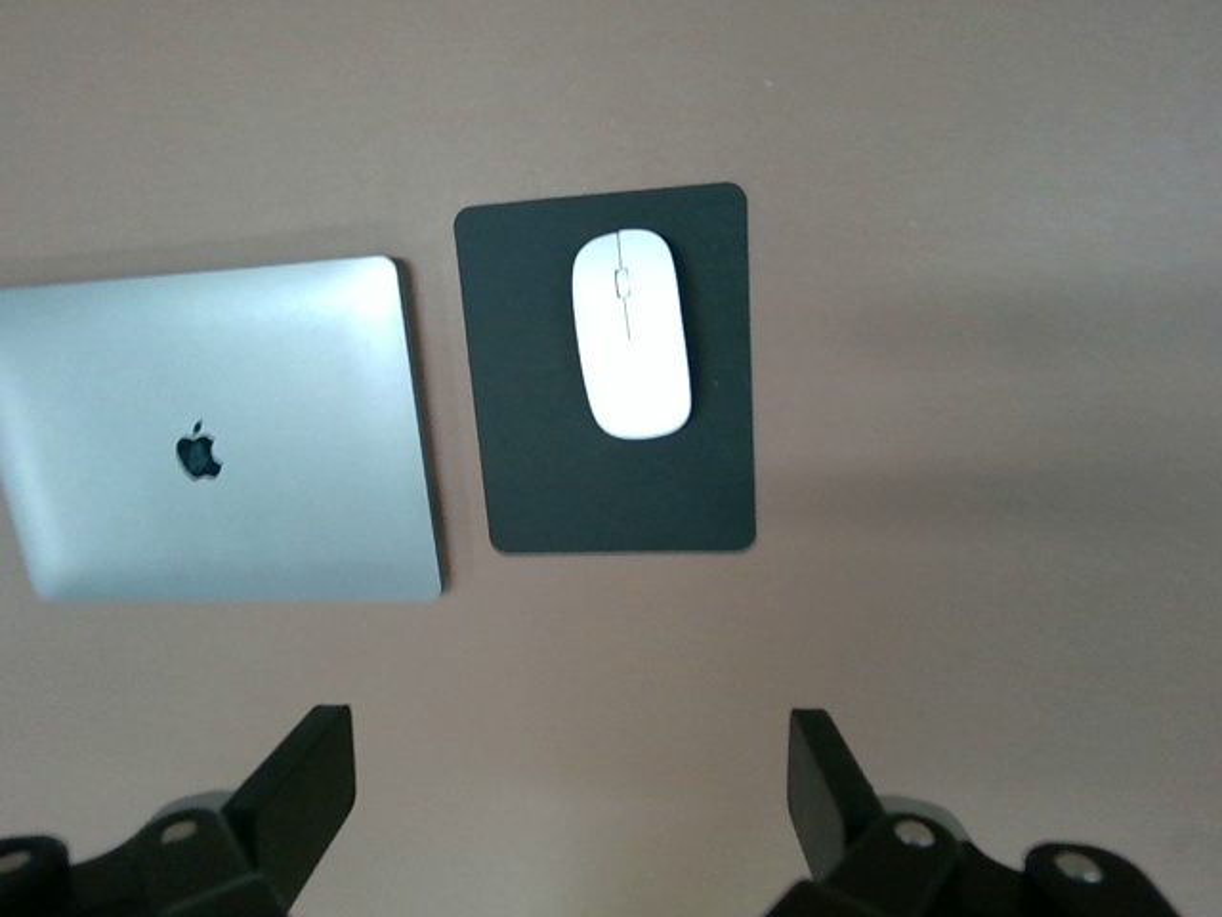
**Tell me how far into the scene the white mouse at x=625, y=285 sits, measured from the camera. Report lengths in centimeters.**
Close to 39.2 cm.

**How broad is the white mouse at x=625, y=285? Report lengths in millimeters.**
Just about 56 mm.

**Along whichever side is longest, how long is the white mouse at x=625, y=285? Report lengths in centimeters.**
Around 11.2 cm long.

